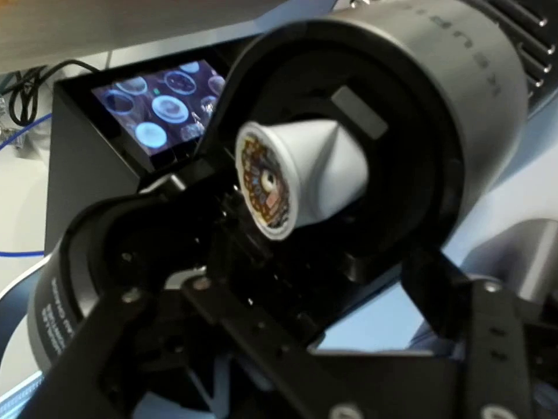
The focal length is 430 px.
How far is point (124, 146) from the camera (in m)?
0.23
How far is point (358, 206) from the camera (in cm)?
18.3
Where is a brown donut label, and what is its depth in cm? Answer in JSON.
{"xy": [264, 184], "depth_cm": 16.9}
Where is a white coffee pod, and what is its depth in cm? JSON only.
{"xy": [300, 159], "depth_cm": 15.1}
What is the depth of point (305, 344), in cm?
20.5
